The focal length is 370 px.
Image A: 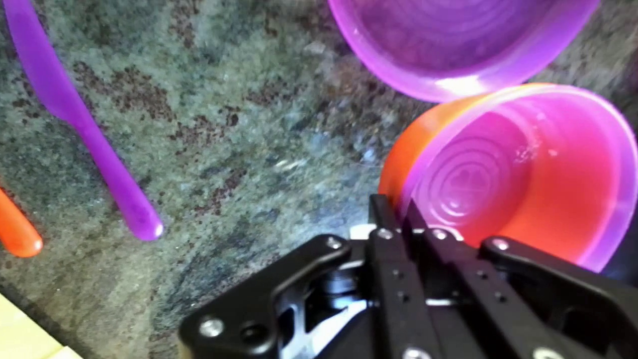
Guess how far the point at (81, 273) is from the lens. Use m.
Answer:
0.281 m
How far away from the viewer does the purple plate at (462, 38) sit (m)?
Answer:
0.250 m
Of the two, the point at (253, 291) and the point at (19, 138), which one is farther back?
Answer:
the point at (19, 138)
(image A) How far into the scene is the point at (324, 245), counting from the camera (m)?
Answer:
0.118 m
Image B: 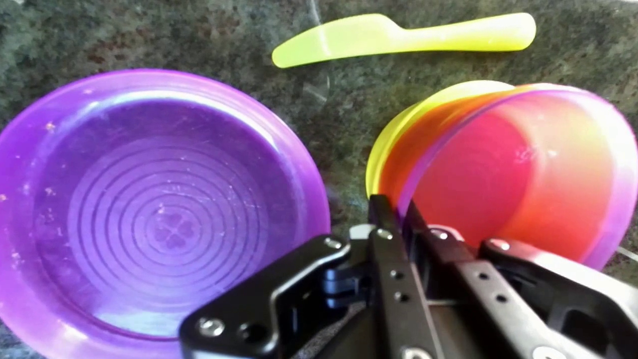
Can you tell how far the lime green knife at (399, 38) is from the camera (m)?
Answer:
0.226 m
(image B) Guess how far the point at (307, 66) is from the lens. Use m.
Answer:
0.221 m
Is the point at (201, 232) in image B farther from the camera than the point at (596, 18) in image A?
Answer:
nope
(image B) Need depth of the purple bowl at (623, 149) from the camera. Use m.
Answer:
0.159 m
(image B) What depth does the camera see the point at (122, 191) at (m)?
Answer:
0.211 m
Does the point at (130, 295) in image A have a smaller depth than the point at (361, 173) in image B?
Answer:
nope
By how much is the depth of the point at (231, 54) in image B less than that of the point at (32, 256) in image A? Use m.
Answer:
0.060 m
